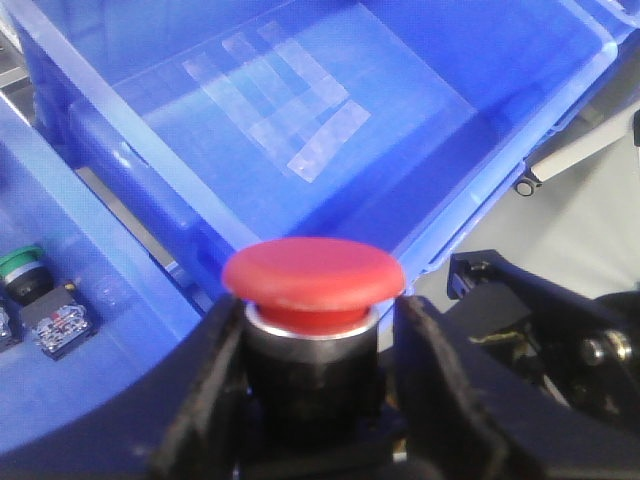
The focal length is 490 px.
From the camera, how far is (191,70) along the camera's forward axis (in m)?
0.51

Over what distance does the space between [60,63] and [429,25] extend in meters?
0.44

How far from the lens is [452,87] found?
61.4 centimetres

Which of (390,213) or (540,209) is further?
(540,209)

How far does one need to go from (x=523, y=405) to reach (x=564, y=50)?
1.739 ft

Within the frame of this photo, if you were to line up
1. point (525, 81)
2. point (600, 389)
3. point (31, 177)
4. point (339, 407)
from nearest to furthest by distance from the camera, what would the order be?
point (339, 407), point (600, 389), point (31, 177), point (525, 81)

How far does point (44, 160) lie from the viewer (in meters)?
0.26

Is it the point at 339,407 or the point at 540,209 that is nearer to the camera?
the point at 339,407

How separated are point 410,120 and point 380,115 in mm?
37

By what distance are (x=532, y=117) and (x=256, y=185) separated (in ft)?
0.82

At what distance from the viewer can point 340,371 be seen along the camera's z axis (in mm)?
84

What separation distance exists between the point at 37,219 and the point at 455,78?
48.2cm

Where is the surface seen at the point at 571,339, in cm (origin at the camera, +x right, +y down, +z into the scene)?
(7.8, 3.8, 15.5)

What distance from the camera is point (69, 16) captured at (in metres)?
0.37

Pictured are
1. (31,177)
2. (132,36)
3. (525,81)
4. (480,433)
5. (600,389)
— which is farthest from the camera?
(525,81)

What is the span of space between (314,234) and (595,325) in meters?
0.34

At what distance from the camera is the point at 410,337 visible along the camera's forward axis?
9.2 centimetres

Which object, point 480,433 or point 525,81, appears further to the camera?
point 525,81

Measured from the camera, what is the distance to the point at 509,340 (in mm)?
169

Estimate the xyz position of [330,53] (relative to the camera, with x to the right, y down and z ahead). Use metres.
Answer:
(0.011, -0.195, 0.583)

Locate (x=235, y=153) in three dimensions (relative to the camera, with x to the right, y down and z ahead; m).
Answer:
(-0.084, -0.063, 0.483)

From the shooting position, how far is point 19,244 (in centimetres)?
38.1

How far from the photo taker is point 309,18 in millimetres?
596
